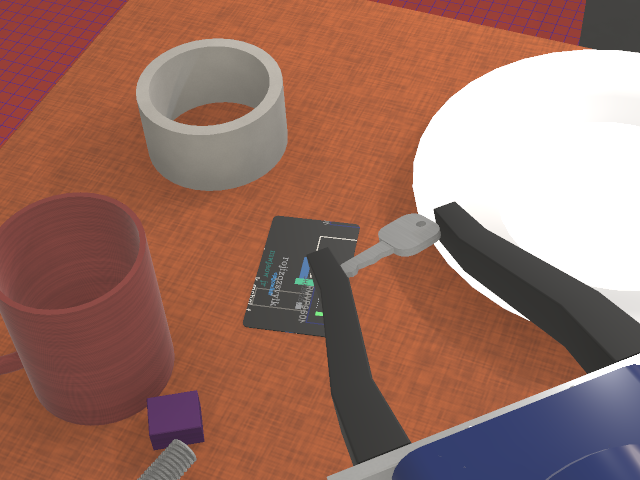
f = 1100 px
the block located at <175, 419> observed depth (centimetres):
56.2
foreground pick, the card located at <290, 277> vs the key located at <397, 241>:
key
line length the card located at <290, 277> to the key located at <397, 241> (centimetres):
22.3
